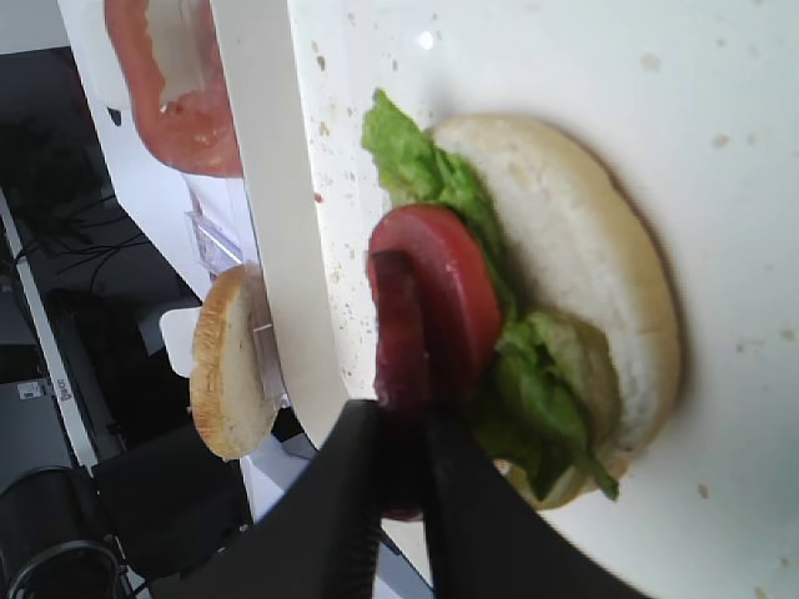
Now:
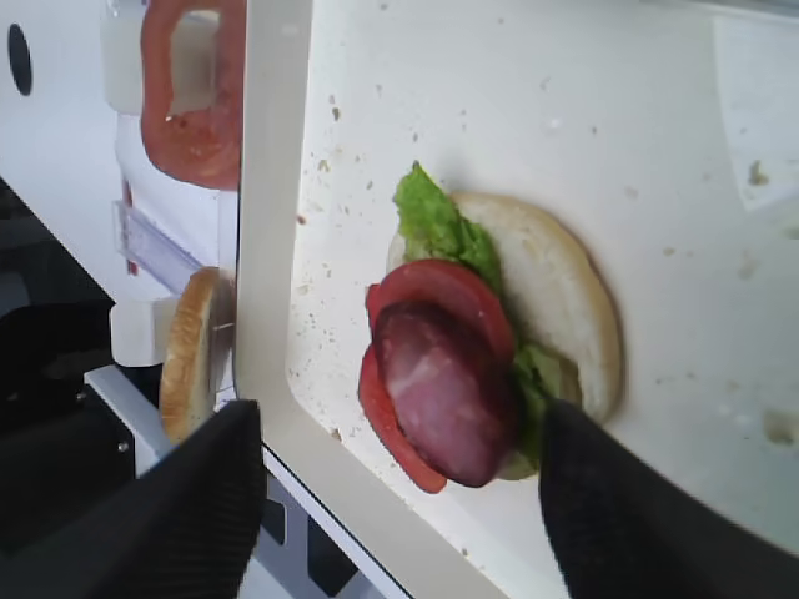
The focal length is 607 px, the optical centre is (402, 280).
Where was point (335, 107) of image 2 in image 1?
[319, 56]
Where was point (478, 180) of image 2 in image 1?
[466, 100]
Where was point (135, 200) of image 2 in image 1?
[203, 208]
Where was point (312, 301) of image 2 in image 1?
[345, 289]
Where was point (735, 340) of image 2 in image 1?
out of view
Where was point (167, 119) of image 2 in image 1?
[163, 107]
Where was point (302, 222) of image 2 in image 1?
[320, 200]
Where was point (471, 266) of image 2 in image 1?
[453, 209]
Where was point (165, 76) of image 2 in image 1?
[145, 59]
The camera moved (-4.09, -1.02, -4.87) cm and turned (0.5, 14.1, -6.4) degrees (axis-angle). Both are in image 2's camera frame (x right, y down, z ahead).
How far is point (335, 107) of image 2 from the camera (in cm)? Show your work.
Same point in image 1: (319, 56)
Lens distortion: small
Without the rotation = (319, 56) rotated by (-0.5, -14.1, 6.4) degrees = (187, 31)
Shift in x = 187 − 335 = -148 px
Pixels from centre = 187 − 402 = -215 px
Depth = (focal length × move right − pixels from centre × move ahead) ÷ shift = (607 × (-4.09) − (-215) × (-4.87)) ÷ (-148) = (-2482.63 − 1047.05) ÷ (-148) = -3529.68 ÷ (-148) = 23.8 cm
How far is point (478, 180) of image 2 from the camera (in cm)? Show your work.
Same point in image 1: (466, 100)
Lens distortion: small
Without the rotation = (466, 100) rotated by (-0.5, -14.1, 6.4) degrees = (336, 106)
Shift in x = 336 − 478 = -142 px
Pixels from centre = 336 − 402 = -66 px
Depth = (focal length × move right − pixels from centre × move ahead) ÷ shift = (607 × (-4.09) − (-66) × (-4.87)) ÷ (-142) = (-2482.63 − 321.42) ÷ (-142) = -2804.05 ÷ (-142) = 19.7 cm
